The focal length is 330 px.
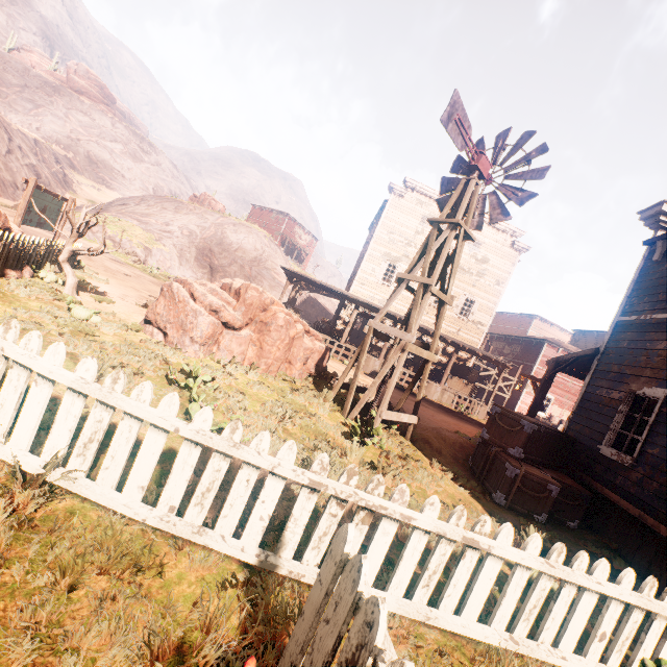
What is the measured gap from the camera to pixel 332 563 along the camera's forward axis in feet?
6.04

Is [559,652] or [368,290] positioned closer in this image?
[559,652]

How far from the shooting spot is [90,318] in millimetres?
6926

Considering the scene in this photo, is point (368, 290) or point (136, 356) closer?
point (136, 356)

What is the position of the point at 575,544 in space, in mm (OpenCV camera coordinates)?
(4564, 3975, 6281)

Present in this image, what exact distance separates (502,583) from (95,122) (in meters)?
77.1

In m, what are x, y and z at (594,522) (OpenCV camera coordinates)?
(5.56, 4.03, 7.10)

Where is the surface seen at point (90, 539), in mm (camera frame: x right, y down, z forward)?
(-1675, 1416, 2295)

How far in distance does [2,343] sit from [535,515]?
8.40m

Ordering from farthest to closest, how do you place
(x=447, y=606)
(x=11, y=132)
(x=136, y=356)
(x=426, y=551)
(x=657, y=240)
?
(x=11, y=132)
(x=657, y=240)
(x=136, y=356)
(x=426, y=551)
(x=447, y=606)

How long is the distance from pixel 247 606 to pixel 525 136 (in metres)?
10.5

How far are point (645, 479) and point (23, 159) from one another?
49342 mm

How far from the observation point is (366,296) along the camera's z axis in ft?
76.0

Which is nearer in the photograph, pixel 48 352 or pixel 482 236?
pixel 48 352

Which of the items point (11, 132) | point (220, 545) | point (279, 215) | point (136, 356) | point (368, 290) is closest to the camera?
point (220, 545)

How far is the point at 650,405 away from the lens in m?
8.77

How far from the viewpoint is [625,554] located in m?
6.18

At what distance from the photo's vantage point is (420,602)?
2816 millimetres

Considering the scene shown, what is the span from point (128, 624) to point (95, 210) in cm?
4449

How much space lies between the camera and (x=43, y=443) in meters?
3.01

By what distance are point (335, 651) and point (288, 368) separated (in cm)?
808

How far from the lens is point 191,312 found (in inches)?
301

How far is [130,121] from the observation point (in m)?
70.0
